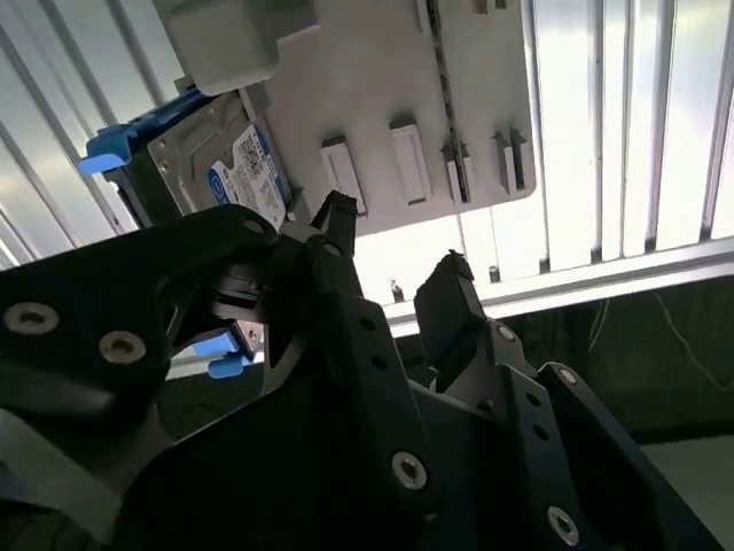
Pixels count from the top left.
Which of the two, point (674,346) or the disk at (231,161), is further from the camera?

point (674,346)

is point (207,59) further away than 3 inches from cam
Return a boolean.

true

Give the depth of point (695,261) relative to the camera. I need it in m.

0.355 meters

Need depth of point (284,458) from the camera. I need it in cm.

6.6 centimeters

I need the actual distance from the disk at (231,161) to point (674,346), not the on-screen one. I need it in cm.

165.7 centimeters

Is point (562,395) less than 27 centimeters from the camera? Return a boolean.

true

